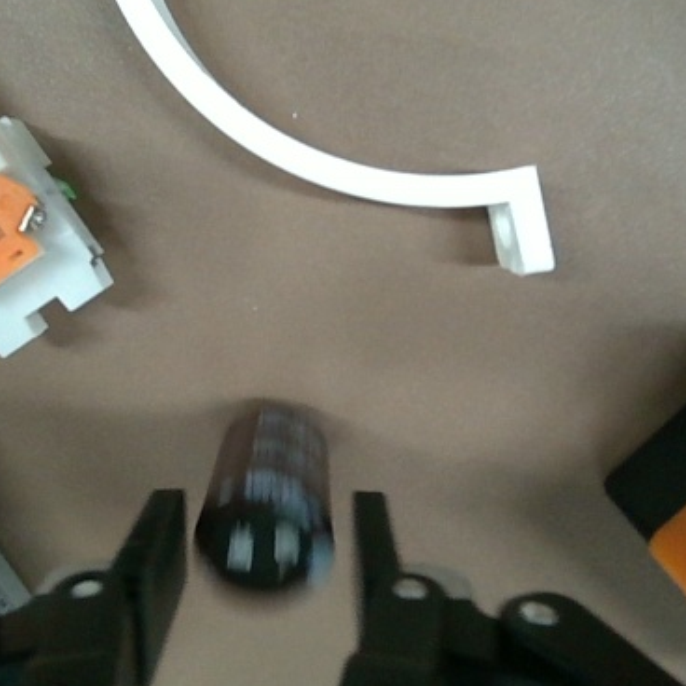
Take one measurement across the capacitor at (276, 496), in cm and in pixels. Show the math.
Actual size ~ 2.7 cm
Opposite edges: (205, 496), (329, 496)
Size in the image = 329 - 205 = 124 px
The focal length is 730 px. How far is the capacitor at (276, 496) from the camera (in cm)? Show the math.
Depth = focal length * actual size / size in the image = 730 * 2.7 / 124 = 15.9 cm
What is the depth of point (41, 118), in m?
0.186
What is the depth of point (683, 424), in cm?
19.4
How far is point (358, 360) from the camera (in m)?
0.198
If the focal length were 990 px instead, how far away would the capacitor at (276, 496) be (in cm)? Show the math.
Depth = focal length * actual size / size in the image = 990 * 2.7 / 124 = 21.6 cm
